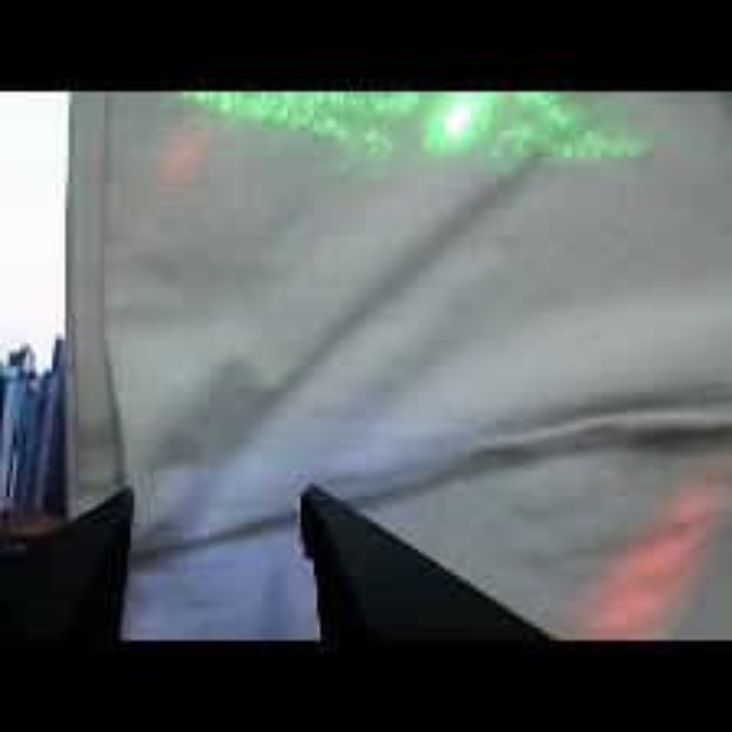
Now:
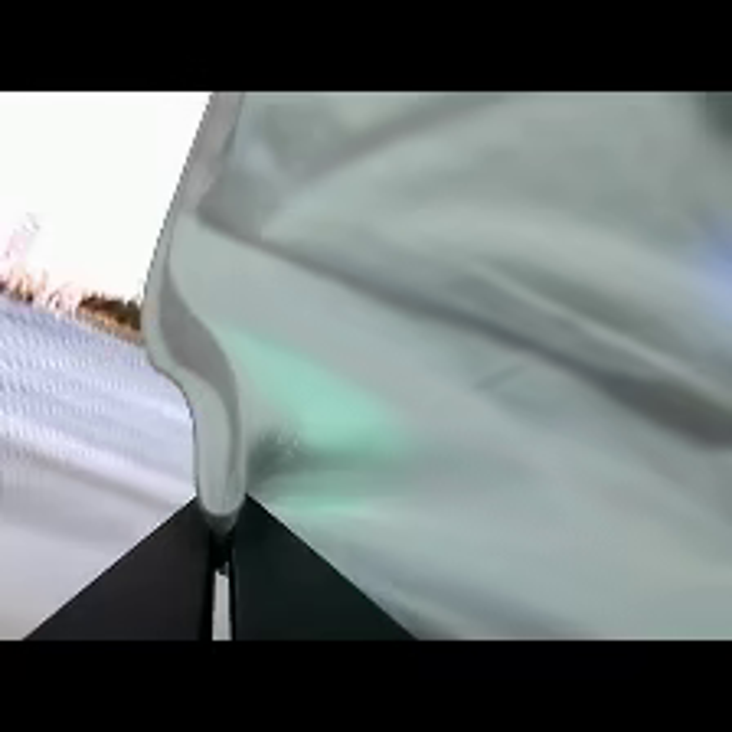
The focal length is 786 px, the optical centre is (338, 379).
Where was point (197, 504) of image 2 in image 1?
on the gripper
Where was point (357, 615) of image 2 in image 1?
on the gripper
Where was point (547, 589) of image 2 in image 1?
out of view
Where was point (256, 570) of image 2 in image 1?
on the gripper
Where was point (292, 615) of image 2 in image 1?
on the gripper
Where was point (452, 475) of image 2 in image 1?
out of view
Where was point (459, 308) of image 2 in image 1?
out of view
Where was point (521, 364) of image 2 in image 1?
out of view
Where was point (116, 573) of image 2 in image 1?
on the gripper
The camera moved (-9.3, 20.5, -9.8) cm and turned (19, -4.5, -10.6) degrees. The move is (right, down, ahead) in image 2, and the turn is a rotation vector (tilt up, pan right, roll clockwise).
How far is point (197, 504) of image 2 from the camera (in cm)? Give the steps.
Same point in image 1: it moves with the camera, so can't triangulate
Depth ≈ 15.1 cm
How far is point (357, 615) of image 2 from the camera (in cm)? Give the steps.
Same point in image 1: it moves with the camera, so can't triangulate
Depth ≈ 10.6 cm
